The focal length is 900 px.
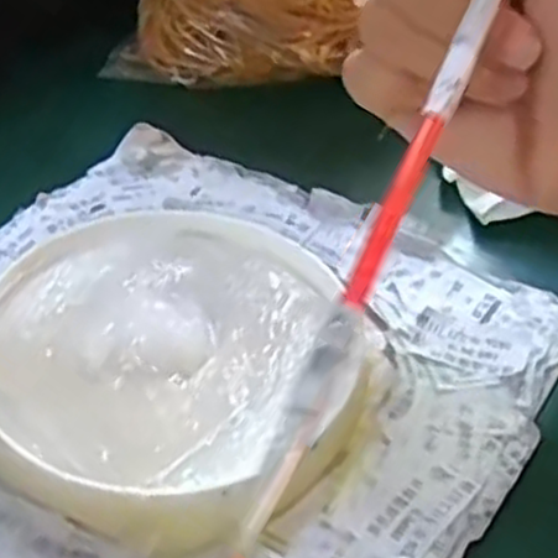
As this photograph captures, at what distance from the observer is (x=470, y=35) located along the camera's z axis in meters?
0.21

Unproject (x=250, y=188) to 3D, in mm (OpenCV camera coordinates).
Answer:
(-12, -37, 364)

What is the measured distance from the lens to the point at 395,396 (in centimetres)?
28.7

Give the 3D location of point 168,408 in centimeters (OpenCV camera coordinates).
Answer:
(-3.2, 3.8, 26.7)

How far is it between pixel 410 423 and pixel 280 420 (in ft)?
0.14

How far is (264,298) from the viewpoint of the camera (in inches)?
11.88

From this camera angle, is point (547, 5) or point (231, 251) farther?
point (231, 251)

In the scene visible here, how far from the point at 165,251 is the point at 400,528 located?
121mm

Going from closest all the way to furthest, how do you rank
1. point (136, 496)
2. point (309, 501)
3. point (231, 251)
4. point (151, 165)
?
point (136, 496), point (309, 501), point (231, 251), point (151, 165)

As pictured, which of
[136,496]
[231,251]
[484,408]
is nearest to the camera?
[136,496]

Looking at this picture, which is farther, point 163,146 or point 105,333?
point 163,146

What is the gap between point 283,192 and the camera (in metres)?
0.36

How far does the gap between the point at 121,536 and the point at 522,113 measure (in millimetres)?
158

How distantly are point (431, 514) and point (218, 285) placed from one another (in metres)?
0.10

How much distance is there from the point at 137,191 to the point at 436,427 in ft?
0.50

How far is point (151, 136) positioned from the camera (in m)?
0.37

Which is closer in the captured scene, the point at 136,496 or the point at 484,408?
the point at 136,496

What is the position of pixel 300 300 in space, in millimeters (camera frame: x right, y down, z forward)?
(7, 7, 302)

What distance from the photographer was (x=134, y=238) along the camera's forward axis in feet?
1.04

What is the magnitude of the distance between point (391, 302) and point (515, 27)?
0.381 ft

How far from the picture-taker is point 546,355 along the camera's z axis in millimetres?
303

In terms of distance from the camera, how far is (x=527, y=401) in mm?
289

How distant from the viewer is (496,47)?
0.23 metres
